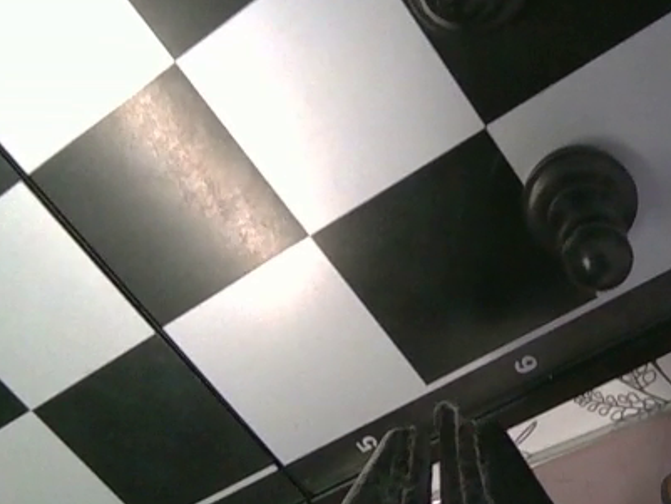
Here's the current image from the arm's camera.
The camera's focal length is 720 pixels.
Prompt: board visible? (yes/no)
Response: Yes.

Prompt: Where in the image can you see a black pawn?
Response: (x=581, y=210)

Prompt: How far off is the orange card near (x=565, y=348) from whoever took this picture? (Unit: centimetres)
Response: No orange card in view, so I can't say.

